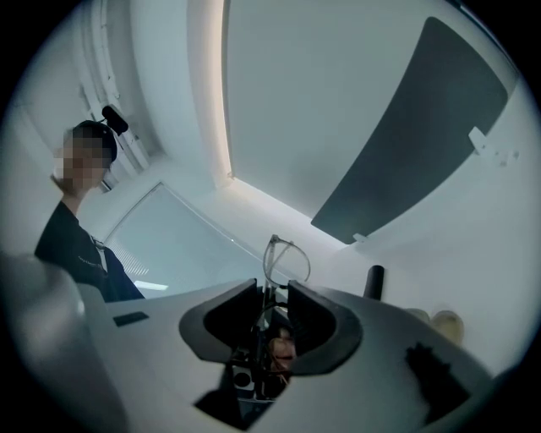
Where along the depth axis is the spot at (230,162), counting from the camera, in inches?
~35.1 in
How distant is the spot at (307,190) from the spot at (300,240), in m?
~0.334 m
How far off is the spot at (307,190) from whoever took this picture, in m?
~0.706 m
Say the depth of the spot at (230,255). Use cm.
~76.5 cm
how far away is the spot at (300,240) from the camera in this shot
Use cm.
~82.8 cm
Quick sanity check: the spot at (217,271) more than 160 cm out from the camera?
nope
